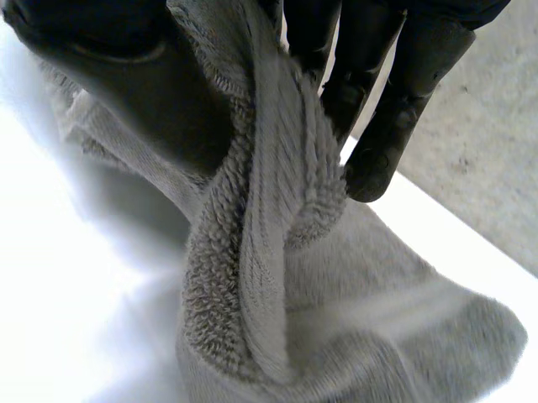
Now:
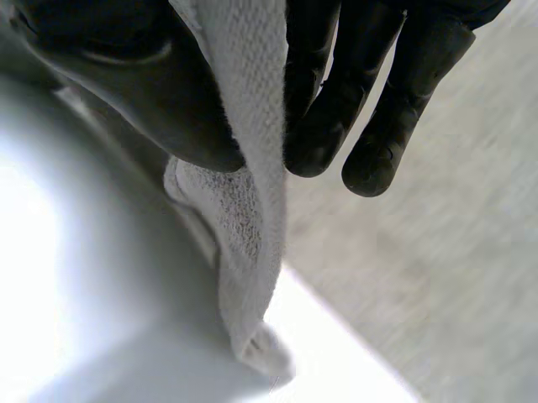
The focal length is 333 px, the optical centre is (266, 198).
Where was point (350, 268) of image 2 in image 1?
[537, 203]
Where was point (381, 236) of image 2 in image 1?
out of view
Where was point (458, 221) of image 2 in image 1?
out of view
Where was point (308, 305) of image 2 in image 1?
[482, 246]
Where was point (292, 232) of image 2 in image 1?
[454, 169]
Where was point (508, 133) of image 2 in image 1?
out of view
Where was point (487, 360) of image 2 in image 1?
out of view
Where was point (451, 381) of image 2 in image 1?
out of view
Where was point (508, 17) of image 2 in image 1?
out of view
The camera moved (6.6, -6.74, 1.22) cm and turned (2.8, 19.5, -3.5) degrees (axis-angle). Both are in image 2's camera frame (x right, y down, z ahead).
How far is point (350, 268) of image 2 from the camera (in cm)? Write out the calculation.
In image 1: (537, 203)
Lens distortion: small
With the camera's turn undone = (537, 203) rotated by (-2.8, -19.5, 3.5) degrees = (384, 228)
Parallax in y = 228 − 268 = -40 px
Pixels from centre = 228 − 198 = 30 px
Depth = (focal length × move down − pixels from centre × move ahead) / parallax = (333 × (-6.74) − 30 × 1.22) / (-40) = (-2244.42 − 36.6) / (-40) = -2281.02 / (-40) = 57.0 cm
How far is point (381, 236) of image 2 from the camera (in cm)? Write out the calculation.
In image 1: out of view, so can't triangulate
Estimated depth ≈ 55.2 cm
